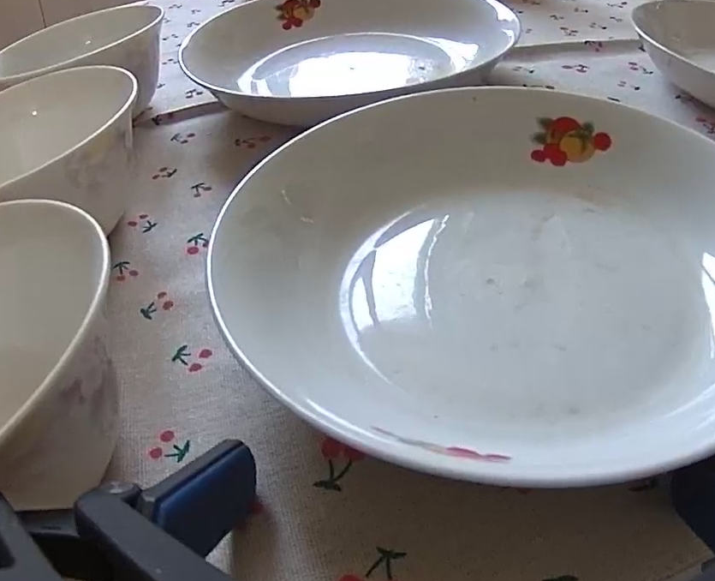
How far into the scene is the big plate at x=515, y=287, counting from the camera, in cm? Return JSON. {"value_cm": 19.6}
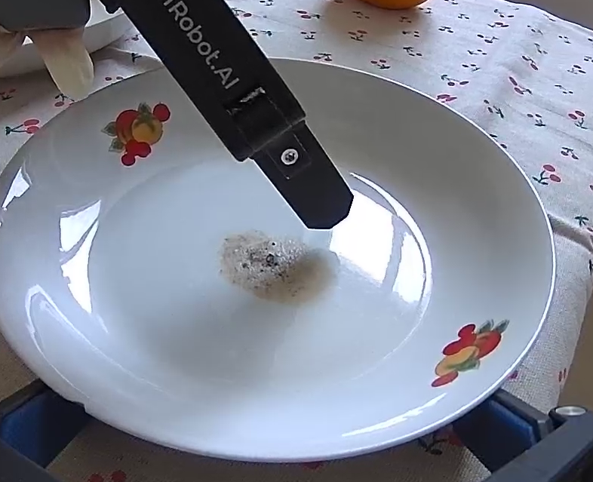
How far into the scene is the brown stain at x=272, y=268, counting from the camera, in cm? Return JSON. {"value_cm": 16.8}
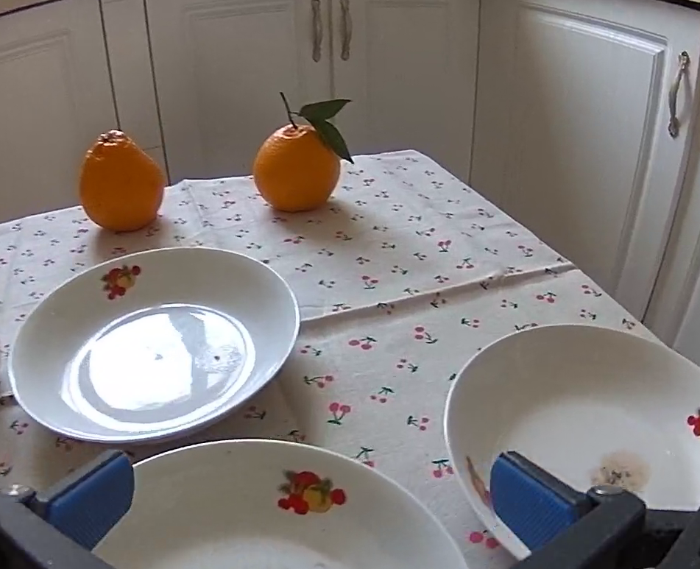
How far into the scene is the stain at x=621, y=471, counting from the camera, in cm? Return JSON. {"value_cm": 25.5}
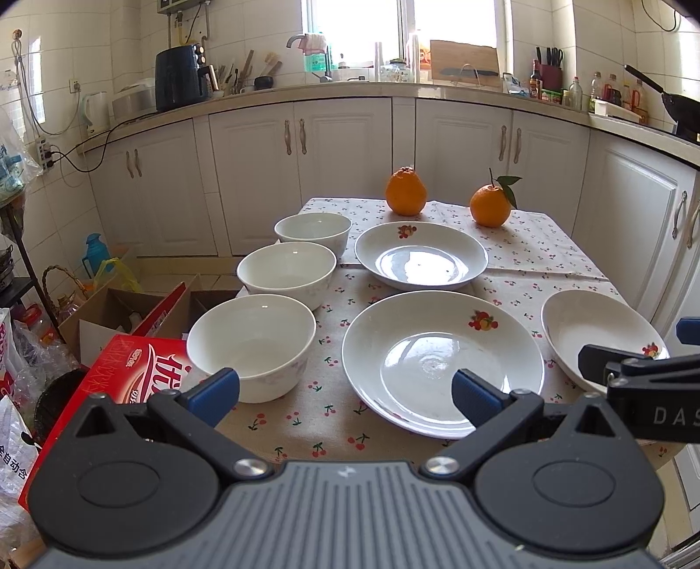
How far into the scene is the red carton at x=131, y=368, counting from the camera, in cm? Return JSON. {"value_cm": 47.6}
